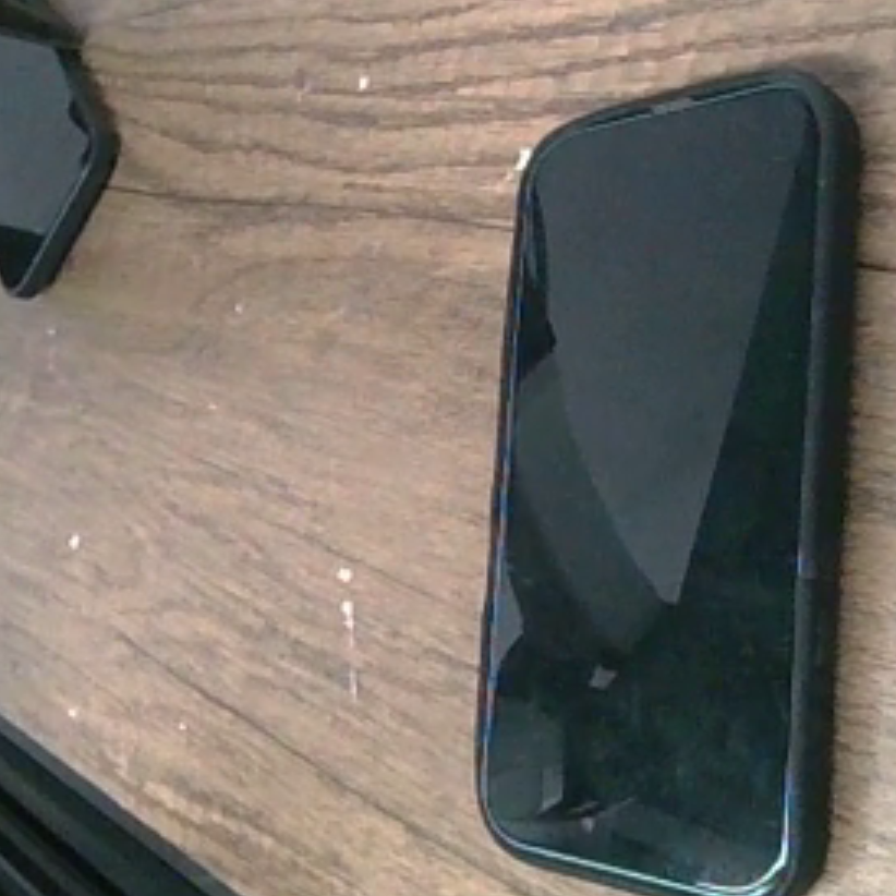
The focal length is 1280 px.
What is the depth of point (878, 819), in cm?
21.5
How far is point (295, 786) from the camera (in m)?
0.325
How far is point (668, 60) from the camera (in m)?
0.264
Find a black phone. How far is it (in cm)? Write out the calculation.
Pixel: (658, 629)
Opposite edges: (648, 890), (685, 93)
Span in the image = √((685 − 648)² + (890 − 93)²) = 798 px
Physical span ≈ 15.0 cm
Depth = focal length × physical span / span in the image = 1280 × 15.0 / 798 = 24.1 cm
